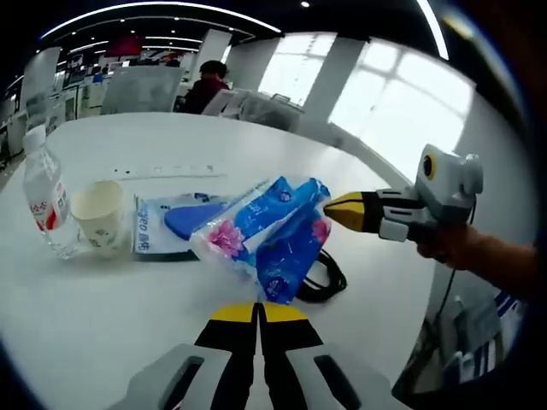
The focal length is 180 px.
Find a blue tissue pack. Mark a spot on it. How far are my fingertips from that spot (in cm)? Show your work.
Where the fingertips would meet: at (262, 285), depth ≈ 12.4 cm
Blue tissue pack: at (270, 232), depth ≈ 15.0 cm
Ahead = object depth − fingertip depth = 15.0 − 12.4 = 2.6 cm
Right of the fingertips ≈ 0.6 cm
Down from the fingertips ≈ -3.6 cm
Total distance = √(ahead² + right² + down²) = √(2.6² + 0.6² + (-3.6)²) = 4.5 cm
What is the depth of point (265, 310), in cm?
9.3
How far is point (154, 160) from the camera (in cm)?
37.1
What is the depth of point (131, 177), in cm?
30.1
